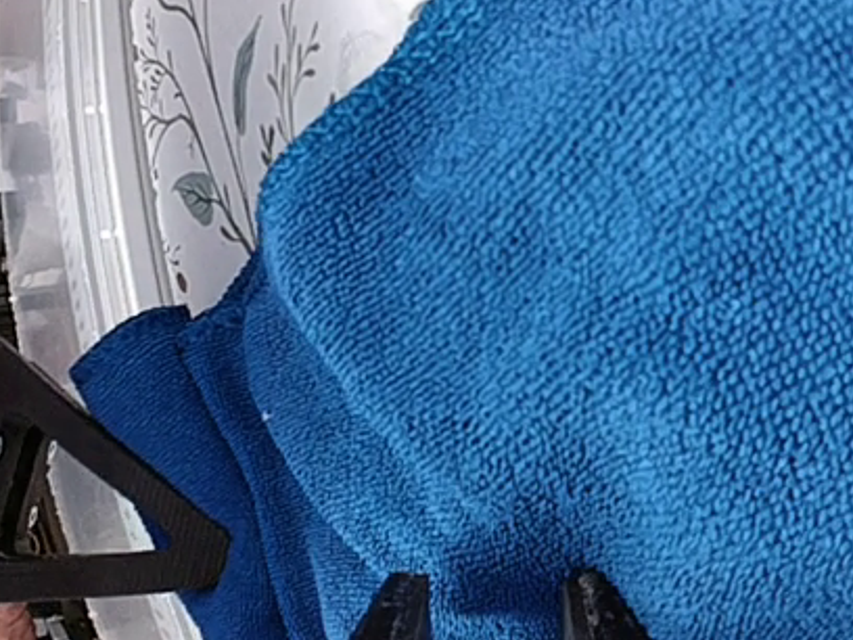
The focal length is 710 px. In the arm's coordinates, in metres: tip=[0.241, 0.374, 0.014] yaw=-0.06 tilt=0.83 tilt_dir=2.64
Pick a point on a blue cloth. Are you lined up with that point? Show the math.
Blue cloth: at (724, 306)
Going straight down, the gripper lands at: (498, 597)
Gap right in the picture ≈ 0.030 m
Gap up in the picture ≈ 0.047 m
Picture right, in the arm's axes = (cos(yaw), sin(yaw)) = (cos(-0.06), sin(-0.06)) = (0.998, -0.060)
Picture up, in the arm's axes = (-sin(yaw), cos(yaw)) = (0.060, 0.998)
Move = gap right × picture right + gap up × picture up = 0.030 × (0.998, -0.060) + 0.047 × (0.060, 0.998) = (0.033, 0.045) m
New position = tip + move = (0.241, 0.374) + (0.033, 0.045) = (0.274, 0.419) m
Distance to move = √(0.033² + 0.045²) = 0.056 m
Lined up (within 0.02 m)? 0.056 ≥ 0.02, so no
